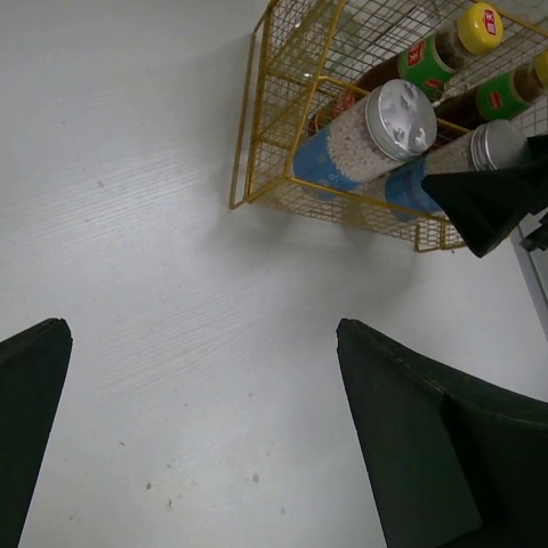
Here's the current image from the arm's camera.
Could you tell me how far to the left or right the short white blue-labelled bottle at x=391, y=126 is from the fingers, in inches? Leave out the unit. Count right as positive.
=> 5
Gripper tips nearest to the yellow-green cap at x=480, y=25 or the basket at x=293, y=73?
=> yellow-green cap
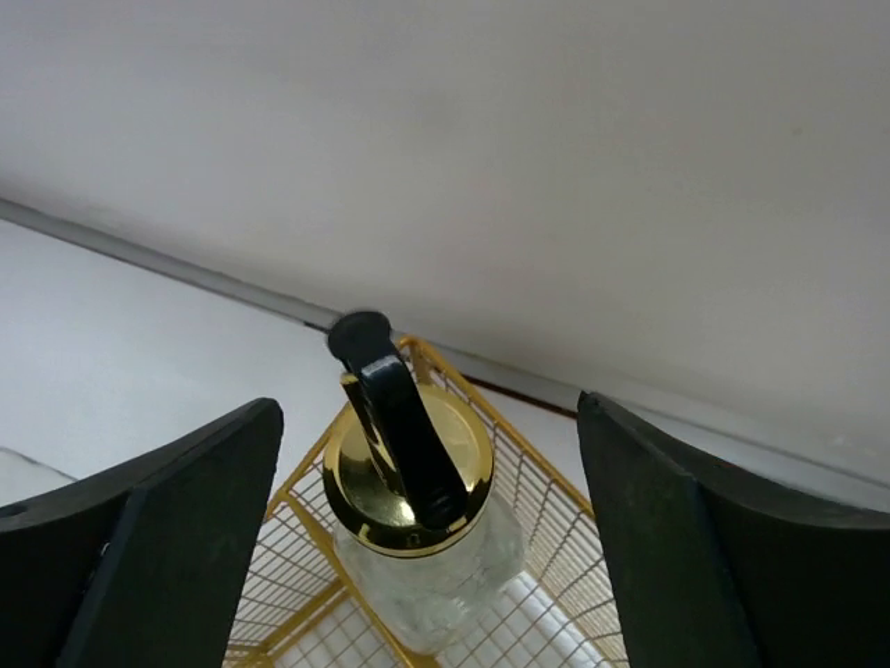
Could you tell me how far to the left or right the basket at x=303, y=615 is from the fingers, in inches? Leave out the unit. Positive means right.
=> -3
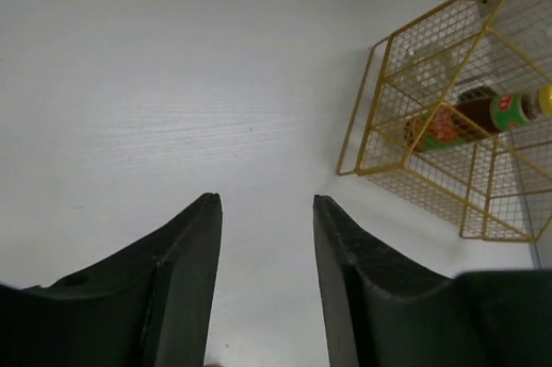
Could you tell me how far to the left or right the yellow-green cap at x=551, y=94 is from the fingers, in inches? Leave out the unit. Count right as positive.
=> 11
